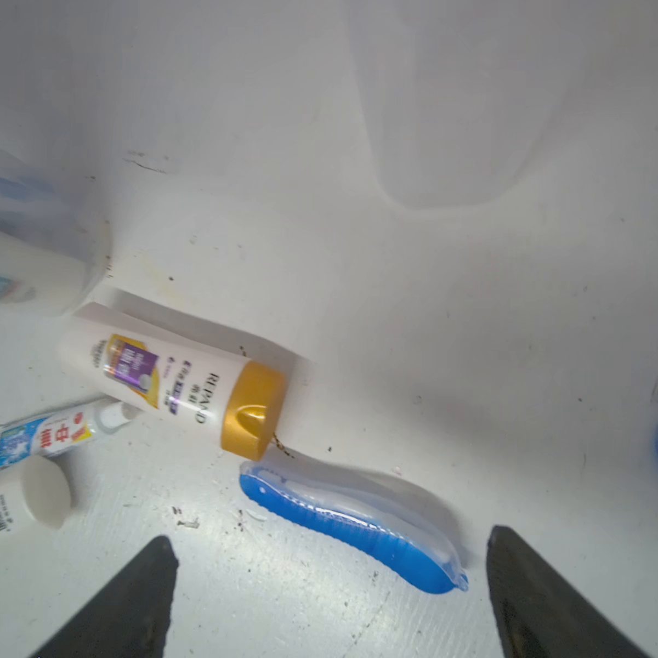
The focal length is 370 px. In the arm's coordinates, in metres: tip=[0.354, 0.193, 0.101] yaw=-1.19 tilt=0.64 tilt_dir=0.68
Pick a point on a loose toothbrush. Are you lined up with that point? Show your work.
Loose toothbrush: pixel (352, 524)
Going straight down, the gripper lands at: (348, 485)
Gap right in the image ≈ 0.003 m
Gap up in the image ≈ -0.013 m
Image right, in the arm's axes = (cos(yaw), sin(yaw)) = (cos(-1.19), sin(-1.19)) = (0.372, -0.928)
Image up, in the arm's axes = (-sin(yaw), cos(yaw)) = (0.928, 0.372)
Move = gap right × image right + gap up × image up = 0.003 × (0.372, -0.928) + (-0.013) × (0.928, 0.372) = (-0.011, -0.008) m
Target = tip + move = (0.354, 0.193) + (-0.011, -0.008) = (0.343, 0.185) m
Length of the move = √((-0.011)² + (-0.008)²) = 0.014 m
Lined up (within 0.02 m)? 0.014 < 0.02, so yes
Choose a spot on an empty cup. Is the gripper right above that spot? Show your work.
Empty cup: pixel (442, 170)
Going straight down, the gripper lands at: (348, 485)
Gap right in the image ≈ 0.048 m
Gap up in the image ≈ 0.142 m
Image right, in the arm's axes = (cos(yaw), sin(yaw)) = (cos(-1.19), sin(-1.19)) = (0.372, -0.928)
Image up, in the arm's axes = (-sin(yaw), cos(yaw)) = (0.928, 0.372)
Move = gap right × image right + gap up × image up = 0.048 × (0.372, -0.928) + 0.142 × (0.928, 0.372) = (0.150, 0.008) m
Target = tip + move = (0.354, 0.193) + (0.150, 0.008) = (0.504, 0.201) m
Length of the move = √(0.150² + 0.008²) = 0.150 m
Lined up (within 0.02 m)? 0.150 ≥ 0.02, so no
